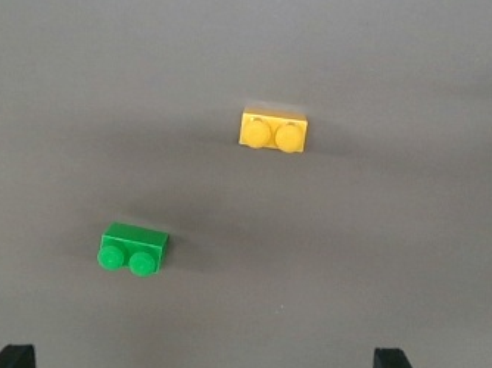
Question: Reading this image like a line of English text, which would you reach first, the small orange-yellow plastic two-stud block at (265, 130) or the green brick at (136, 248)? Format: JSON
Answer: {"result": "the green brick"}

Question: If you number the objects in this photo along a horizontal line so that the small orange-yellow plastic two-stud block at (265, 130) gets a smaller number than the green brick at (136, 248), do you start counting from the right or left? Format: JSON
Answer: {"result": "right"}

